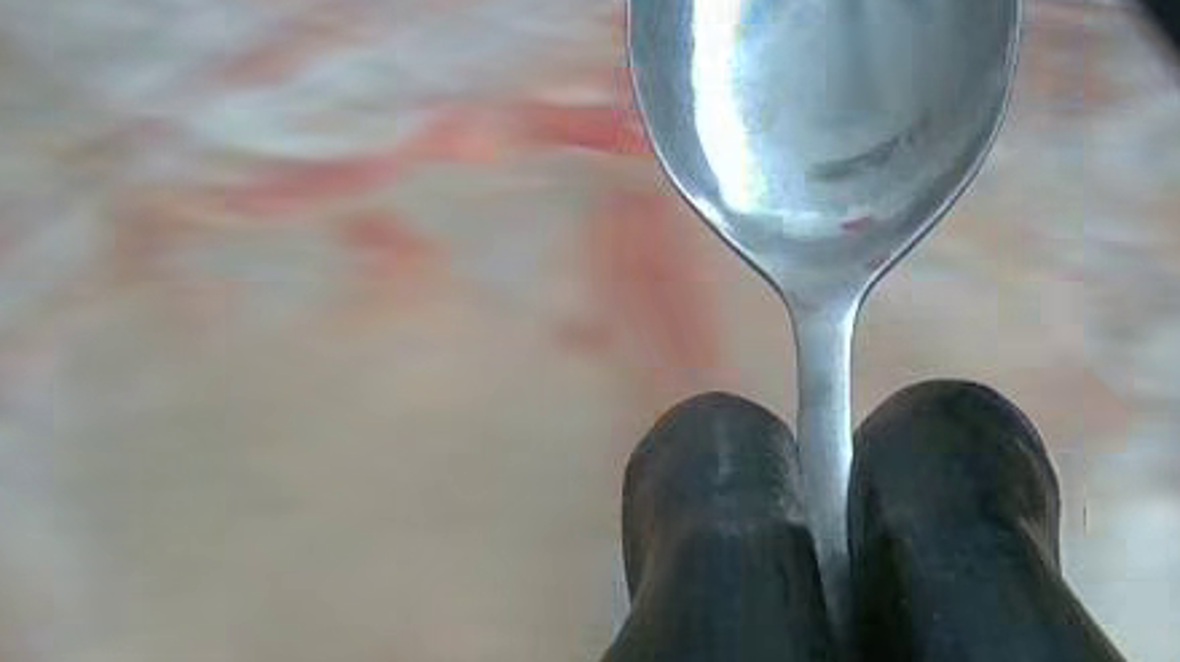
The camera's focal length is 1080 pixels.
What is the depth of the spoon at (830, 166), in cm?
11.5
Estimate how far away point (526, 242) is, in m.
0.283
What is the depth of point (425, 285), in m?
0.274
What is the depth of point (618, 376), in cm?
24.5
